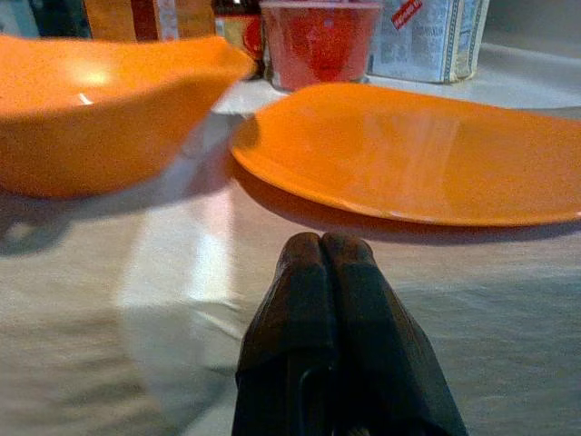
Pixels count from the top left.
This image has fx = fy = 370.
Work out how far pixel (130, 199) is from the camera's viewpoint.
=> About 0.172 m
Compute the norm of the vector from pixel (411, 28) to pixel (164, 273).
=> About 0.433 m
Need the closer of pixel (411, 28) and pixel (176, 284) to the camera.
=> Pixel (176, 284)
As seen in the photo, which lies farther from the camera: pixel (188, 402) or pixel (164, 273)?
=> Pixel (188, 402)
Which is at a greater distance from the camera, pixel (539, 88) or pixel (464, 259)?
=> Pixel (539, 88)
